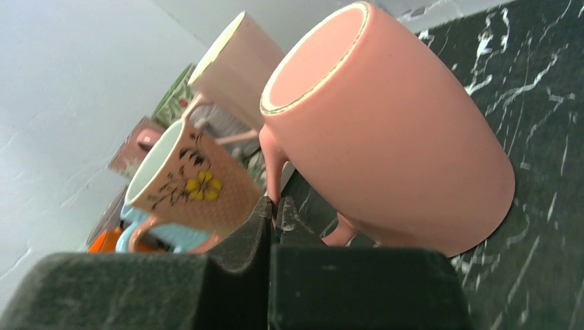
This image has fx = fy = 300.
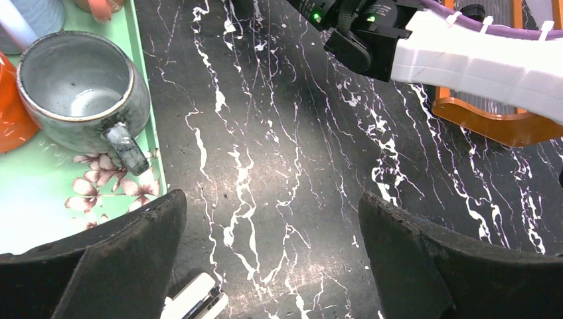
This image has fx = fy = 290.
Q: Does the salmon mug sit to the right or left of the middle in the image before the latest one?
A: Right
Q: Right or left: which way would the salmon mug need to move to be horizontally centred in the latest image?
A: Right
